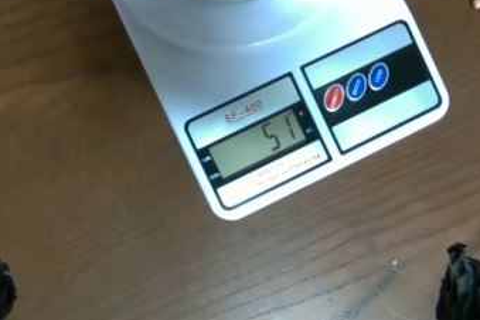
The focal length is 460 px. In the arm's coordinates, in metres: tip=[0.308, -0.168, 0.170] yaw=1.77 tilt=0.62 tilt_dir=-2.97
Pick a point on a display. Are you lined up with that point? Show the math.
Display: at (276, 133)
Spot straight below the gripper: (223, 227)
Offset right in the image ≈ 0.030 m
Offset up in the image ≈ 0.053 m
Image right, in the arm's axes = (cos(yaw), sin(yaw)) = (cos(1.77), sin(1.77)) = (-0.198, 0.980)
Image up, in the arm's axes = (-sin(yaw), cos(yaw)) = (-0.980, -0.198)
Move = offset right * image right + offset up * image up = 0.030 * (-0.198, 0.980) + 0.053 * (-0.980, -0.198) = (-0.058, 0.019) m
New position = tip + move = (0.308, -0.168) + (-0.058, 0.019) = (0.250, -0.149) m
Distance to move = sqrt((-0.058)^2 + 0.019^2) = 0.061 m
Lined up (within 0.02 m)? 0.061 >= 0.02, so no
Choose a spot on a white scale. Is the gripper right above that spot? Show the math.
White scale: at (296, 78)
Spot straight below the gripper: (223, 227)
Offset right in the image ≈ 0.041 m
Offset up in the image ≈ 0.083 m
Image right, in the arm's axes = (cos(yaw), sin(yaw)) = (cos(1.77), sin(1.77)) = (-0.198, 0.980)
Image up, in the arm's axes = (-sin(yaw), cos(yaw)) = (-0.980, -0.198)
Move = offset right * image right + offset up * image up = 0.041 * (-0.198, 0.980) + 0.083 * (-0.980, -0.198) = (-0.089, 0.024) m
New position = tip + move = (0.308, -0.168) + (-0.089, 0.024) = (0.219, -0.144) m
Distance to move = sqrt((-0.089)^2 + 0.024^2) = 0.092 m
Lined up (within 0.02 m)? 0.092 >= 0.02, so no
